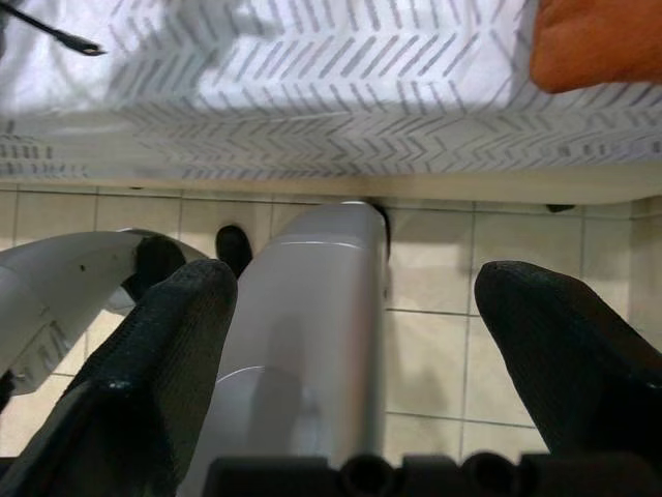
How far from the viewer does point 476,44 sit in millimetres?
320

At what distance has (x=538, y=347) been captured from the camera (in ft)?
0.256

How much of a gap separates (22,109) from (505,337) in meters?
0.467

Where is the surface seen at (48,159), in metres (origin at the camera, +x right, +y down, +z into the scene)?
(-0.346, -0.105, 0.509)

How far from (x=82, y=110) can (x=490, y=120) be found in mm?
365

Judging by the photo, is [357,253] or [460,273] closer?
[357,253]

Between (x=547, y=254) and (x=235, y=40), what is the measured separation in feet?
2.032

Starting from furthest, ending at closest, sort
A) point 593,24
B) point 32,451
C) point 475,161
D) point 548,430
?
point 475,161
point 593,24
point 548,430
point 32,451

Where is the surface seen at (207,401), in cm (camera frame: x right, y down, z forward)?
(-2.4, 3.0, 8.1)

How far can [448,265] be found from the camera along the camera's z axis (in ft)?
2.443

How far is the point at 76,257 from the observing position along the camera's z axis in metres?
0.356

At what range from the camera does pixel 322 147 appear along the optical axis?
0.425 m

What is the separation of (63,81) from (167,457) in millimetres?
417

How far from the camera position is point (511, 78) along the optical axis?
1.050 feet

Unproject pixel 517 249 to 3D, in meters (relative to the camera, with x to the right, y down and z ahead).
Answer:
(0.328, 0.006, 0.728)

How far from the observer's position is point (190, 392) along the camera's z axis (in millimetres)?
71

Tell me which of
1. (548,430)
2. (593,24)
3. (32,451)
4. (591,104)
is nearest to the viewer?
(32,451)

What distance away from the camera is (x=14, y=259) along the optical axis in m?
0.306

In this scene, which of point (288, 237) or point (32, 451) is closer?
point (32, 451)

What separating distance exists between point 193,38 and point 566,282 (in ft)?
1.194

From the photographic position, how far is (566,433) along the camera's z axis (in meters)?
0.070

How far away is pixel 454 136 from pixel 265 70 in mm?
177
